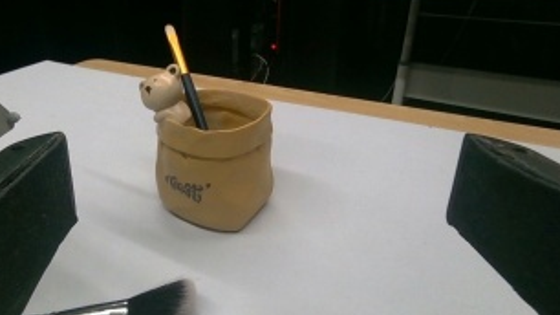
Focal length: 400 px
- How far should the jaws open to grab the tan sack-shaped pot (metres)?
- 0.078m.
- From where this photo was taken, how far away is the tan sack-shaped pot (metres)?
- 0.245m.
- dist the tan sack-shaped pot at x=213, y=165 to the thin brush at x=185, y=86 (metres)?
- 0.061m.
